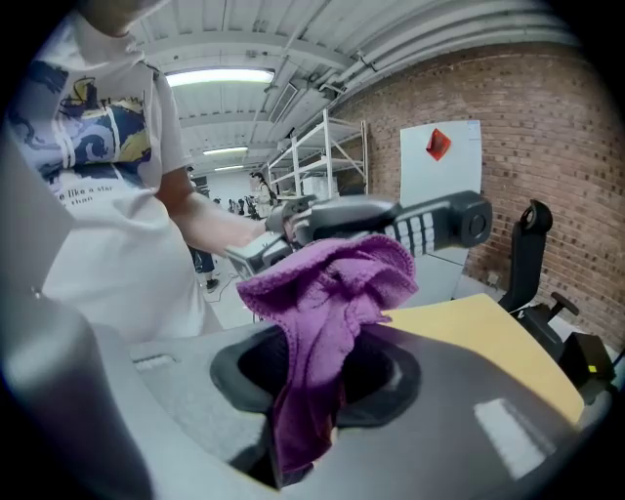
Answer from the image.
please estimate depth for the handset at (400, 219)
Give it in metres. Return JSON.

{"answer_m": 0.107}

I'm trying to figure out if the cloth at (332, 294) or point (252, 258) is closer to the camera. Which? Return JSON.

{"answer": "cloth at (332, 294)"}

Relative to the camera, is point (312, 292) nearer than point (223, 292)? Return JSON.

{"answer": true}

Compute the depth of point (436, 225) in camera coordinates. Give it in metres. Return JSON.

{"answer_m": 0.104}

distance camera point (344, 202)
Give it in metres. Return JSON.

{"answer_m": 0.118}

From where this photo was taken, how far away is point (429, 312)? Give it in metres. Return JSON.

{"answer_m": 0.391}

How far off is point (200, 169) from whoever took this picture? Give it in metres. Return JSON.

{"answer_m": 4.086}

